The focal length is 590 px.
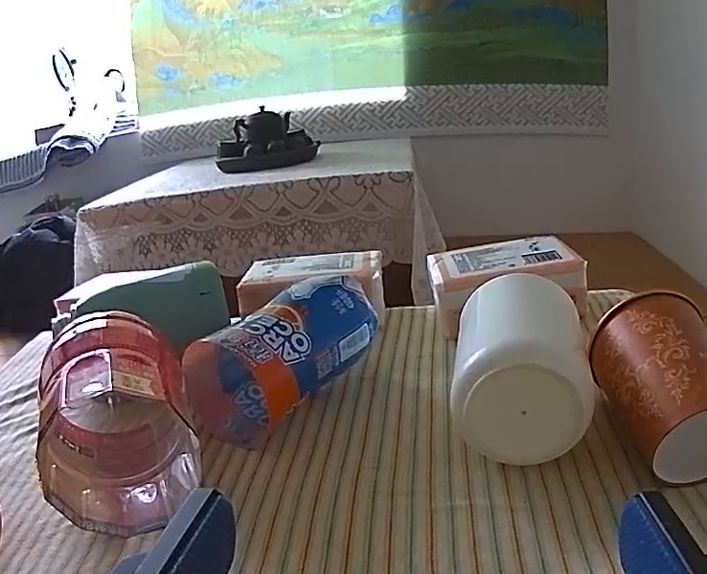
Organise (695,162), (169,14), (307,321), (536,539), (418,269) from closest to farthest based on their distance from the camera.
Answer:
(536,539) → (307,321) → (418,269) → (695,162) → (169,14)

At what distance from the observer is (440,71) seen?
1.670 m

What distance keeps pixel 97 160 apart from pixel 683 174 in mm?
1789

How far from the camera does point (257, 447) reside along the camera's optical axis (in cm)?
32.2

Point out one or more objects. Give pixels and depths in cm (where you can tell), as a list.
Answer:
- white cup [523, 383]: 26.1 cm
- red clear jar [116, 422]
- Oreo tube [284, 359]: 32.0 cm

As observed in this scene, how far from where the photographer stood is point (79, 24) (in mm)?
2089

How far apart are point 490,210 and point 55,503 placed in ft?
5.558

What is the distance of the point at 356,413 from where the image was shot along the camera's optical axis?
350 millimetres

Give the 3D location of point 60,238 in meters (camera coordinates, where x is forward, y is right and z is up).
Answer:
(1.420, -0.774, 0.140)

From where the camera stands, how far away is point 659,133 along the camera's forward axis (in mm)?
1475

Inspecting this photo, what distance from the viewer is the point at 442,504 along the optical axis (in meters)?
0.263

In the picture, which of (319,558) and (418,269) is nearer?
(319,558)

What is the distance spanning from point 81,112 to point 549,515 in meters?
2.777

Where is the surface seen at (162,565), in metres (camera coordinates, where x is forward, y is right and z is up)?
(0.084, -0.032, -0.044)

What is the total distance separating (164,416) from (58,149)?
1.834 metres

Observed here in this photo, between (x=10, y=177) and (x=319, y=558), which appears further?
(x=10, y=177)

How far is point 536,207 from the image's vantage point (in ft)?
5.847

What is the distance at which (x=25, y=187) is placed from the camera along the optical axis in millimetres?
1870
